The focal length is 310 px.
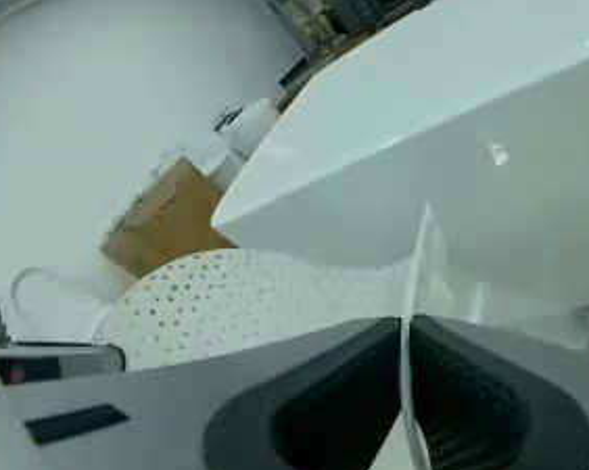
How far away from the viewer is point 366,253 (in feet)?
1.885

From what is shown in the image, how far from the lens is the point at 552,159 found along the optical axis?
0.277 m

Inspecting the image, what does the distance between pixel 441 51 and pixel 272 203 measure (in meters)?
0.401

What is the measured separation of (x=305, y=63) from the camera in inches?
161.85

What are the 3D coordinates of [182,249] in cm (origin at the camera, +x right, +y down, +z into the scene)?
(-65.5, 9.6, 196.0)

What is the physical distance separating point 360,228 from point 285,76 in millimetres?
4191

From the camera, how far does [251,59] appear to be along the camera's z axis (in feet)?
12.360

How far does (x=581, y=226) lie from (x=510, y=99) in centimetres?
26.4

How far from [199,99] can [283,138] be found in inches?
112.21

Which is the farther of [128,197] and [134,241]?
[128,197]

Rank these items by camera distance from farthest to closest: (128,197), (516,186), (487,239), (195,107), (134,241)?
(195,107) → (128,197) → (134,241) → (487,239) → (516,186)

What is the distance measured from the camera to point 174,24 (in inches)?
120.93

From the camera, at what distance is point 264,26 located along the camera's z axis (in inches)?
157.74

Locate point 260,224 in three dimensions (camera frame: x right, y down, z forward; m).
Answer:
(-0.064, -0.019, 0.613)

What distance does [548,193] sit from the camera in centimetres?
31.9

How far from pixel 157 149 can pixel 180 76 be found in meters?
0.864

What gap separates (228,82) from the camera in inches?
136.40

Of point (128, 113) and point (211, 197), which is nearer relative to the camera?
point (211, 197)

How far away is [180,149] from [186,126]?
375 mm

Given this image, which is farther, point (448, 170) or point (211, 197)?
point (211, 197)

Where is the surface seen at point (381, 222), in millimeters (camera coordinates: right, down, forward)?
(133, -17, 487)

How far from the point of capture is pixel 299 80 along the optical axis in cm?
369.3

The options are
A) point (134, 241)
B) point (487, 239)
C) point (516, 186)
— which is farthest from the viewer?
point (134, 241)
